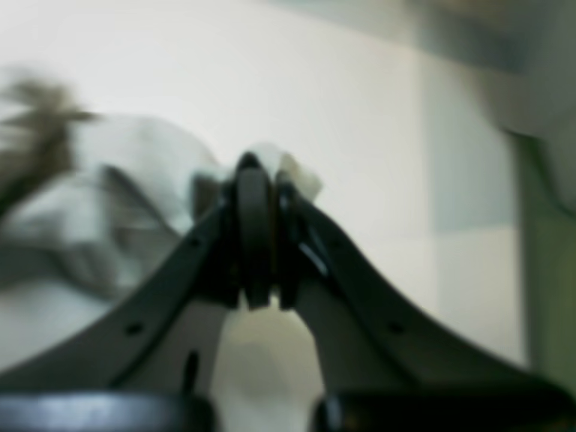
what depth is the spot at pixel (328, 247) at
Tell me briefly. 82 mm or so.
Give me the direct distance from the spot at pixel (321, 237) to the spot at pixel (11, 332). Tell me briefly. Close to 283 mm.
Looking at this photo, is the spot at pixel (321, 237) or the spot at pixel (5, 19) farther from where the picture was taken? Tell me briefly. the spot at pixel (5, 19)
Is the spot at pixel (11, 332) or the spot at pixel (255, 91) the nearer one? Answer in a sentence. The spot at pixel (11, 332) is in front.
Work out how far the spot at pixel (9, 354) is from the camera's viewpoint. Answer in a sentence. I'd say 236 mm.
